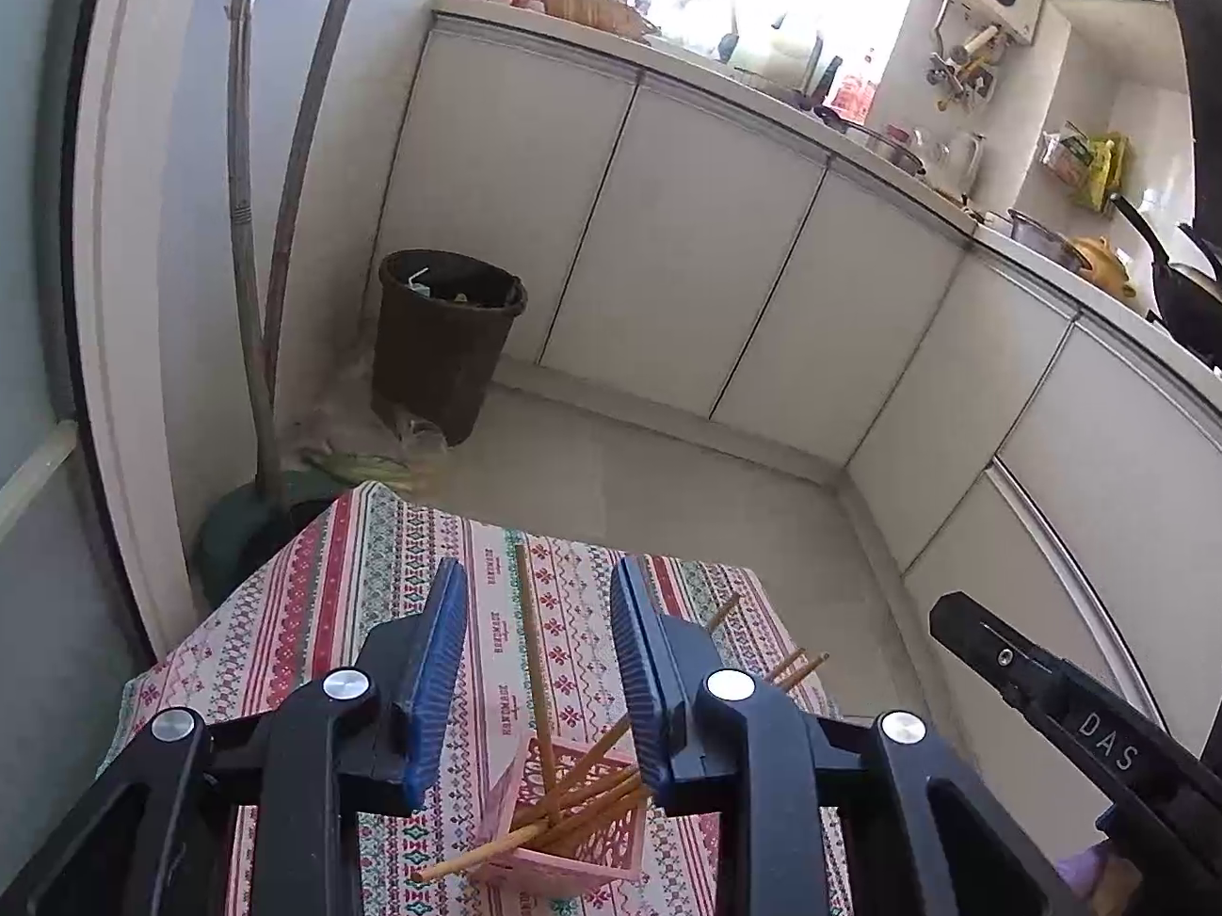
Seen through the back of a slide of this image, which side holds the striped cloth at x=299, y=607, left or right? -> Right.
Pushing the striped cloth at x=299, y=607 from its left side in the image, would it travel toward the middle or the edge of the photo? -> The middle.
